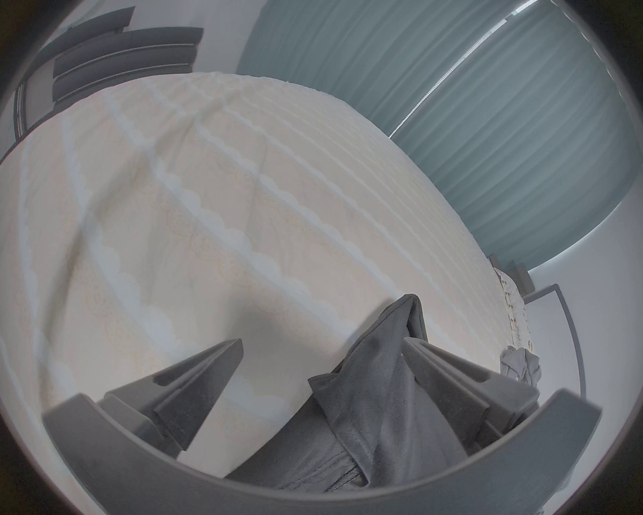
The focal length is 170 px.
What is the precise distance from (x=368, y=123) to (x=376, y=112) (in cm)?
45.6

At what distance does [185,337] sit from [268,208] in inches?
4.60

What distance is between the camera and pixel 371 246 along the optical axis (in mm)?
201

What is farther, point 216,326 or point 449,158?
point 449,158

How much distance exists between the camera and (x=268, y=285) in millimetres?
117

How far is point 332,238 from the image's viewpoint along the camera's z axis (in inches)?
6.78

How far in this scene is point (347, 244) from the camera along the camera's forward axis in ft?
0.590

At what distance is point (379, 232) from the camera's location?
0.227 meters

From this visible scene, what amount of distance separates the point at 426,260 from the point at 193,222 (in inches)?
12.69

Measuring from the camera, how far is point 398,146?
1.057 metres

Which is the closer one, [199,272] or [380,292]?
[199,272]

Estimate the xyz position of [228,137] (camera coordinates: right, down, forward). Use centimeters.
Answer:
(-10.9, -14.0, 16.4)

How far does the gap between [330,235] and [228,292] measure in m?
0.108

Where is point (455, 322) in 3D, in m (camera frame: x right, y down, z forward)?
(0.230, 0.112, 0.240)

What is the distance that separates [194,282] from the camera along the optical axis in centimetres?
9.1

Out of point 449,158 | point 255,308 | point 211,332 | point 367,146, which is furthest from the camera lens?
point 449,158

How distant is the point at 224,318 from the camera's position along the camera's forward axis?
3.63 inches

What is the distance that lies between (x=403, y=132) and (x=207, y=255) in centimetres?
139.7

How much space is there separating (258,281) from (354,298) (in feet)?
0.274

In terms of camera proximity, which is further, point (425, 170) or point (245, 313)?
point (425, 170)

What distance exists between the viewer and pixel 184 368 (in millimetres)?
52

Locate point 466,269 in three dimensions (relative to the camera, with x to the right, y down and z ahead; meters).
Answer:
(0.428, 0.035, 0.419)

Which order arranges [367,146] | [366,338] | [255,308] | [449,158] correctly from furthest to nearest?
[449,158] > [367,146] > [366,338] > [255,308]
